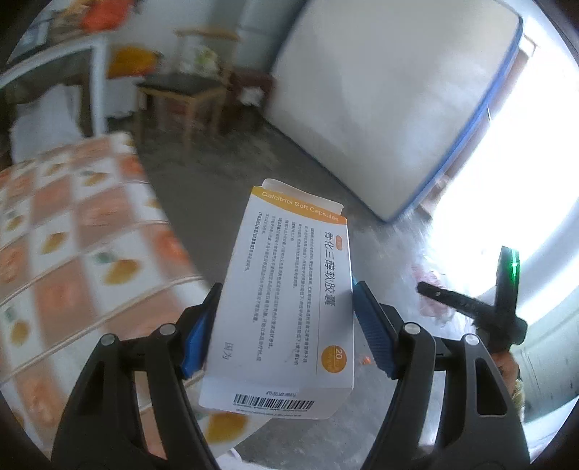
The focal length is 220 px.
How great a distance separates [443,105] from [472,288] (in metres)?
1.365

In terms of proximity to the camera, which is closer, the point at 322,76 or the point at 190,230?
the point at 190,230

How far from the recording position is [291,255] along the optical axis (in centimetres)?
12.0

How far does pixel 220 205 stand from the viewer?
3.185 feet

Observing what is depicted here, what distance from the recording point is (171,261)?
241 mm

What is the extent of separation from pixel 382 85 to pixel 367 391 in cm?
152.9

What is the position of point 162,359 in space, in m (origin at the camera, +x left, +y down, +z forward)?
(0.043, 0.043, 0.056)

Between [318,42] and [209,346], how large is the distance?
1.783 m

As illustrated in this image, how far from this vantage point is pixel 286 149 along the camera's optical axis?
1.513 m

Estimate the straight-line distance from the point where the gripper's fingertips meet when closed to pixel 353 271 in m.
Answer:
0.913

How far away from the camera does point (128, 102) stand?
3.614 feet

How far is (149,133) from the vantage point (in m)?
1.149

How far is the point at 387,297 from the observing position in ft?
3.119

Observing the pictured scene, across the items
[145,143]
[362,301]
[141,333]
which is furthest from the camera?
[145,143]

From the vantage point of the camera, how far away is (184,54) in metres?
1.395

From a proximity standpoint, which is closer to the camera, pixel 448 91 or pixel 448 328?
pixel 448 91

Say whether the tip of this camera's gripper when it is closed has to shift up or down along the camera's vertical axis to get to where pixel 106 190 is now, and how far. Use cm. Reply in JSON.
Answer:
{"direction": "up", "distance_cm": 9.8}

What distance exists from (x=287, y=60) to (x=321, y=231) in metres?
1.822

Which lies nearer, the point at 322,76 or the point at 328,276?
the point at 328,276

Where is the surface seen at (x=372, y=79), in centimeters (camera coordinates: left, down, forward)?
(-49.2, -91.6, 105.7)

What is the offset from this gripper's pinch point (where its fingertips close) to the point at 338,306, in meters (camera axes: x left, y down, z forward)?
(-0.025, 0.005, -0.020)

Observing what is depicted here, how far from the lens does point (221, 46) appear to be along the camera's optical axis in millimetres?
1267

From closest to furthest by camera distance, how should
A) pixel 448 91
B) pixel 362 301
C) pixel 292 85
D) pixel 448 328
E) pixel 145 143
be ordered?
pixel 362 301, pixel 448 91, pixel 448 328, pixel 145 143, pixel 292 85

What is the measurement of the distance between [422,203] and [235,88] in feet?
5.620

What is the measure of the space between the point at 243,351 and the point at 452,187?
8.404 ft

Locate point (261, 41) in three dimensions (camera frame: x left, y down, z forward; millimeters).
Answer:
(242, -1532, 1307)

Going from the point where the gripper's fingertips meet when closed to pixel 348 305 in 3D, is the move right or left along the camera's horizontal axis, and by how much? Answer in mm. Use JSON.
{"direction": "right", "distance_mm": 31}
